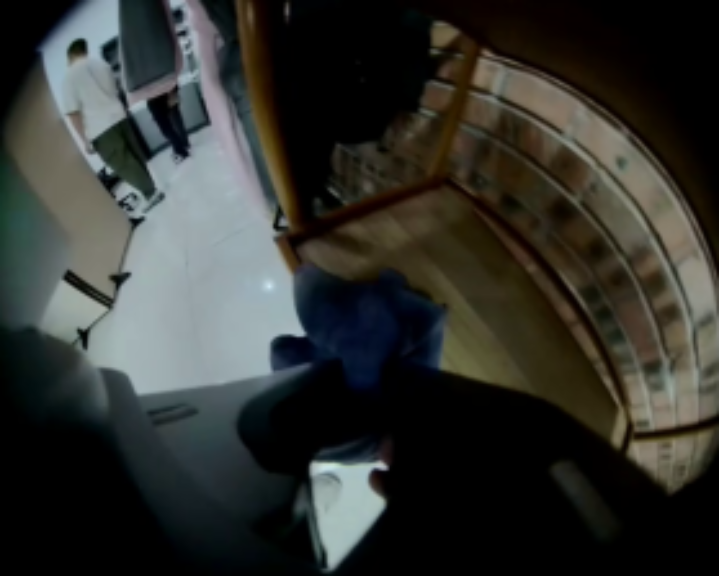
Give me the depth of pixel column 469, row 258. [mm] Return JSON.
{"answer_mm": 186}
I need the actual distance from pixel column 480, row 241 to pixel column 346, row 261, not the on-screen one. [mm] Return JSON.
{"answer_mm": 182}
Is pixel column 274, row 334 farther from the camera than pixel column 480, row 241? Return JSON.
{"answer": true}
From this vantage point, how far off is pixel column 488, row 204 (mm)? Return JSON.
{"answer_mm": 218}
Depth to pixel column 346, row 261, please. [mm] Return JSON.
{"answer_mm": 167}
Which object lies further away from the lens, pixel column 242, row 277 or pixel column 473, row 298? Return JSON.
{"answer": "pixel column 242, row 277"}
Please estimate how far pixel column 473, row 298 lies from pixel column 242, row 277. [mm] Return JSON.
{"answer_mm": 762}
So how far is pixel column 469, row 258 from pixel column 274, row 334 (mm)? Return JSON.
{"answer_mm": 592}
